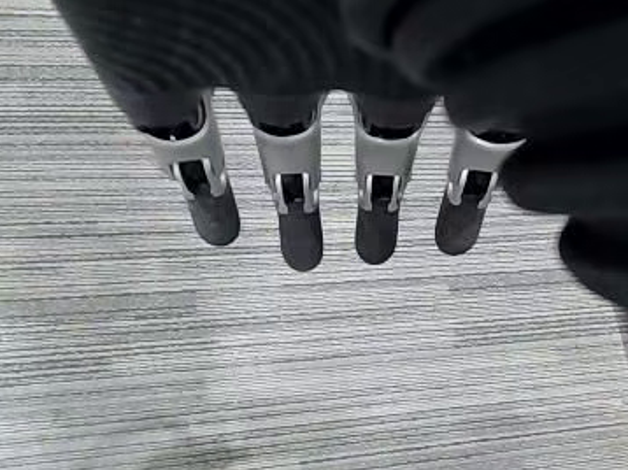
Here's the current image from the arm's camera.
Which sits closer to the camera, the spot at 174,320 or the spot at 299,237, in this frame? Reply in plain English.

That would be the spot at 299,237.

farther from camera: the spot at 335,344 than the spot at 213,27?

yep

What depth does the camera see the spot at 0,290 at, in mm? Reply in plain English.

It's roughly 553 mm from the lens.

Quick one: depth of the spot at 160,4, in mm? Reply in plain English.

Somewhere near 78 mm.

